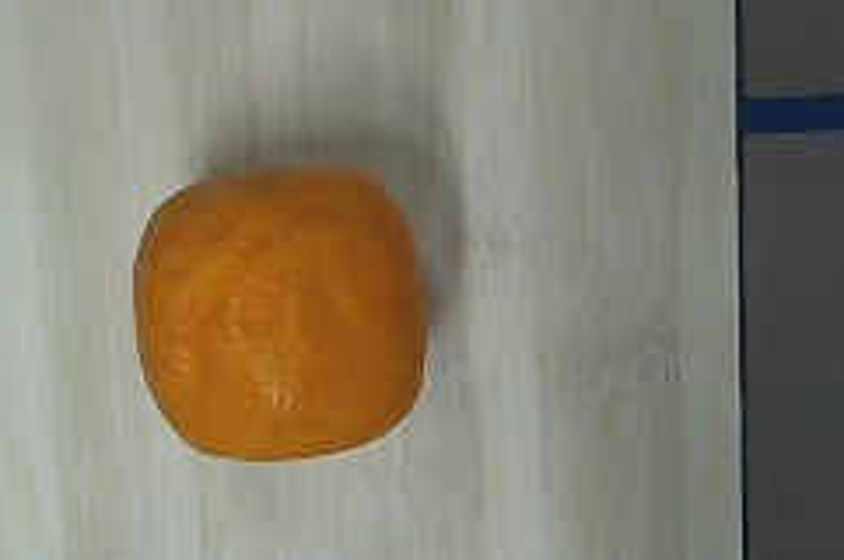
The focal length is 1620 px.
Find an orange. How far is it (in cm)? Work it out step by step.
Position in the image: (281, 295)
Edge pixels: (136, 328), (422, 299)
Size in pixels = √((422 − 136)² + (328 − 299)²) = 287 px
Physical size ≈ 6.7 cm
Depth = focal length × physical size ÷ size in pixels = 1620 × 6.7 ÷ 287 = 37.8 cm
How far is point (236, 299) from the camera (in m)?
0.369
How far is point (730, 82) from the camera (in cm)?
43.3
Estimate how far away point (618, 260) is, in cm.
44.0
